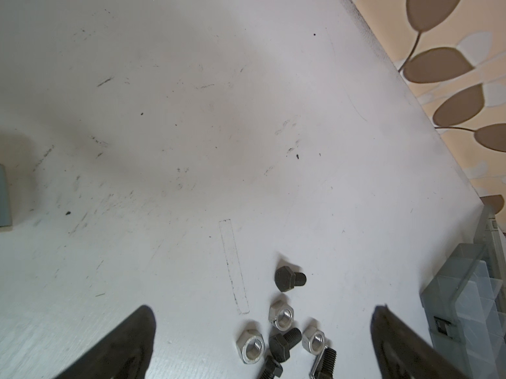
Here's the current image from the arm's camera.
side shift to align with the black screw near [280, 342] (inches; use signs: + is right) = +0.7
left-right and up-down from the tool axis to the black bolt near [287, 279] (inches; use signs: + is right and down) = (+1.0, +3.4)
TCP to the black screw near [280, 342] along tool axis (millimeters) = 68
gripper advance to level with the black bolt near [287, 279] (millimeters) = 101
